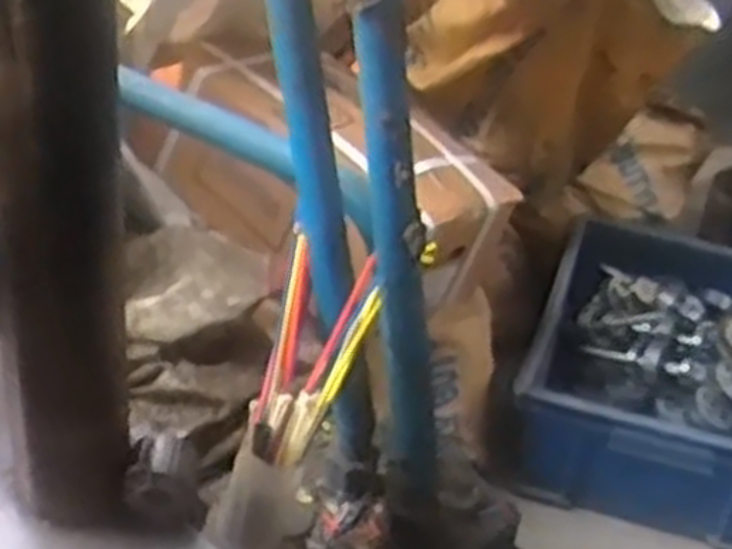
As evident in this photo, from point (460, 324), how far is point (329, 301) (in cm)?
54.5

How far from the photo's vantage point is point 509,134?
1270 mm

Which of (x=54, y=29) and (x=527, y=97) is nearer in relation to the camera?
(x=54, y=29)

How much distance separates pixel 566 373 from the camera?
1318 millimetres

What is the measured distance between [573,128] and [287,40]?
0.729 meters

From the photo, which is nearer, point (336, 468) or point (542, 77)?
point (336, 468)

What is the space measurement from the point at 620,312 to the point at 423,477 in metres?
0.696

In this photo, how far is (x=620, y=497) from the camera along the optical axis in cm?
122.3

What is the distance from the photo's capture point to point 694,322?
1.335 meters

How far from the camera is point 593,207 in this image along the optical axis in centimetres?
149.4

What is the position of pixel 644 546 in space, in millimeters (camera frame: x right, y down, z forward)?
(286, 281, 1187)

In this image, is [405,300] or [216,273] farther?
[216,273]

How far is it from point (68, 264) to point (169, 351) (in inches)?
12.73

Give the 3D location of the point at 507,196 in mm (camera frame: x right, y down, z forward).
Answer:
(144, -80, 1168)

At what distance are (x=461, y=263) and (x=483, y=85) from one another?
0.198 meters

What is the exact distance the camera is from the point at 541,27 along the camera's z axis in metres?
1.141

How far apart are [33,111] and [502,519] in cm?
44.2

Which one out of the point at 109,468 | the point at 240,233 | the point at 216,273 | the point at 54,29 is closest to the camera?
the point at 54,29

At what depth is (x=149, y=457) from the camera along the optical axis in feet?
1.958

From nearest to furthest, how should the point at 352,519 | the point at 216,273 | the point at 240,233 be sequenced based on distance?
1. the point at 352,519
2. the point at 216,273
3. the point at 240,233

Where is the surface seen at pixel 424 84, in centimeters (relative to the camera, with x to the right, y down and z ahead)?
(6.5, -21.3, 126.4)

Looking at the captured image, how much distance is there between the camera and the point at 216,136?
73.0 cm

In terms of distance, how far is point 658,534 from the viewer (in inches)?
46.81
